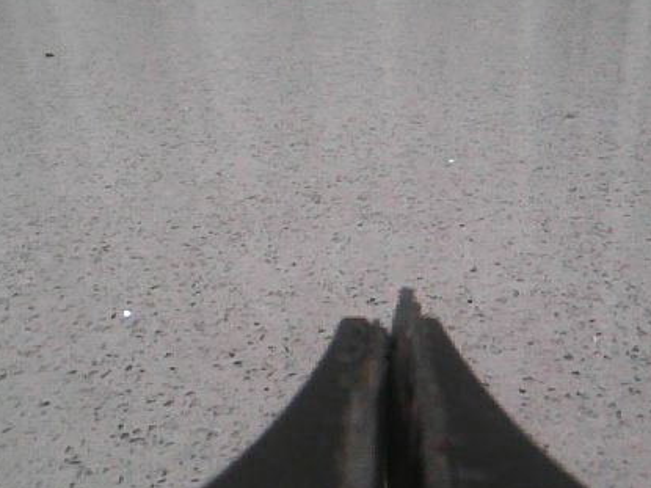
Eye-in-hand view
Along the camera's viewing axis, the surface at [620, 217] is 29.7 centimeters out.
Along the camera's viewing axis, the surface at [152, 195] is 34.2 centimeters out.
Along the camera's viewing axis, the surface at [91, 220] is 32.5 centimeters out.
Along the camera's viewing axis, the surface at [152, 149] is 38.6 centimeters out.
